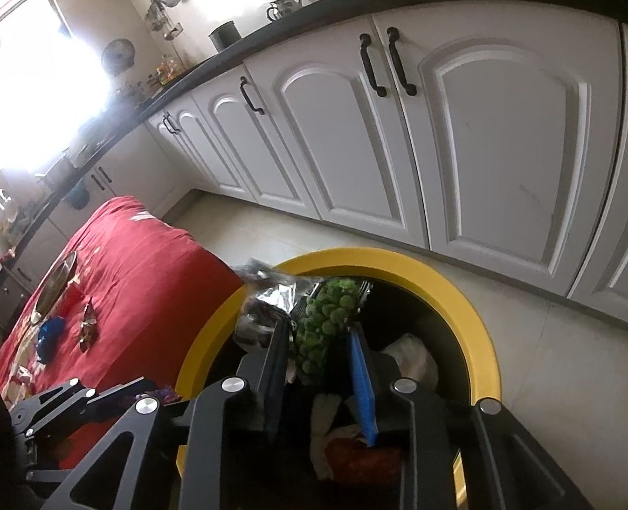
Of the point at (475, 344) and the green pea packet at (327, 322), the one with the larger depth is the point at (475, 344).
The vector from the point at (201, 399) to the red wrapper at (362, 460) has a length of 32.4 cm.
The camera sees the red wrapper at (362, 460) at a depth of 29.0 cm.
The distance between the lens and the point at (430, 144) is 48.6 cm.
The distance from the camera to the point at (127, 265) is 31.4 cm.
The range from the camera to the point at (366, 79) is 46.1 cm.
